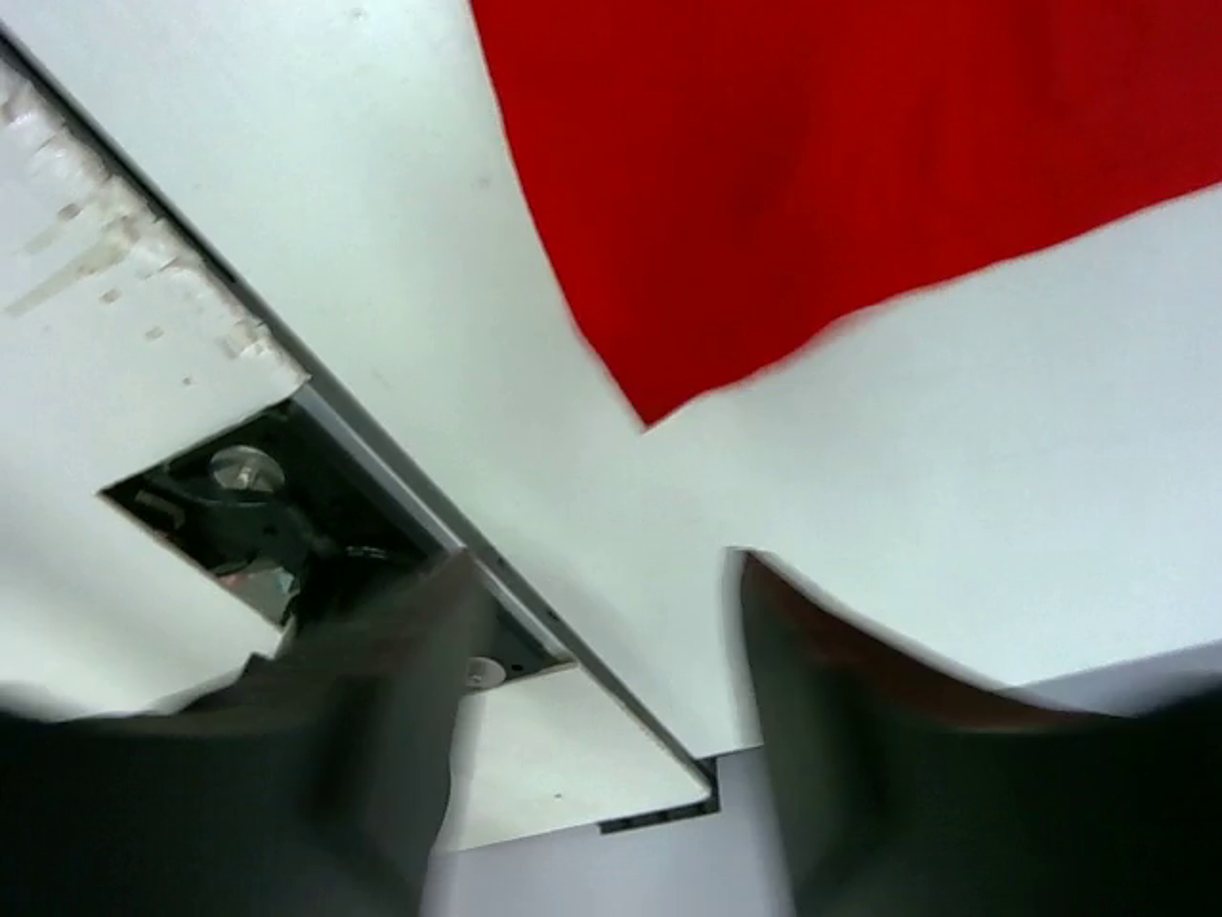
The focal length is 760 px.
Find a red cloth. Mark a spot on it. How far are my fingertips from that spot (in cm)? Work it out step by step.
Where the fingertips would meet: pixel (604, 560), depth ≈ 14.9 cm
Red cloth: pixel (745, 172), depth ≈ 22.3 cm
Forward = object depth - fingertip depth = 22.3 - 14.9 = 7.4 cm
Right of the fingertips ≈ 4.2 cm
Down from the fingertips ≈ -10.5 cm
Distance = sqrt(forward^2 + right^2 + down^2) = sqrt(7.4^2 + 4.2^2 + (-10.5)^2) = 13.5 cm
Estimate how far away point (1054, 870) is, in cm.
4.8
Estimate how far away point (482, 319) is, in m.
0.26
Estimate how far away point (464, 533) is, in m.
0.33
